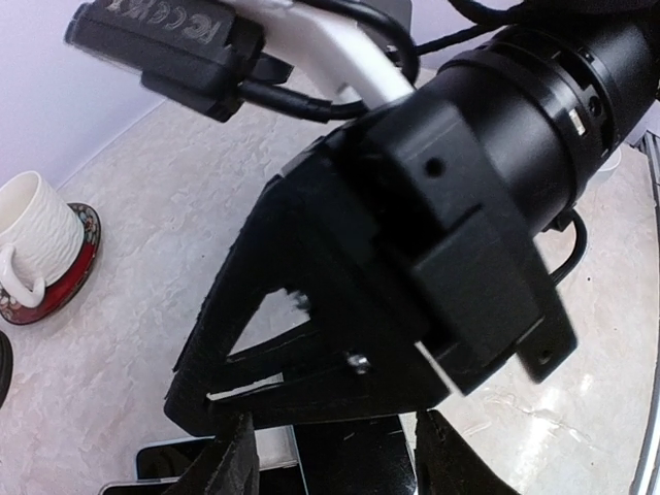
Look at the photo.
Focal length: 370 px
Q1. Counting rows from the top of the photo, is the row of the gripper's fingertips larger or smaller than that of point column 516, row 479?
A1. smaller

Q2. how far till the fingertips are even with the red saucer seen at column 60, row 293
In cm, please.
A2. 17.4 centimeters

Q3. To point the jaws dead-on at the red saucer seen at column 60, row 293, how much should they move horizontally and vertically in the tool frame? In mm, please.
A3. left: 262 millimeters, down: 77 millimeters

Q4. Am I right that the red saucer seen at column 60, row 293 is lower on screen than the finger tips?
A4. no

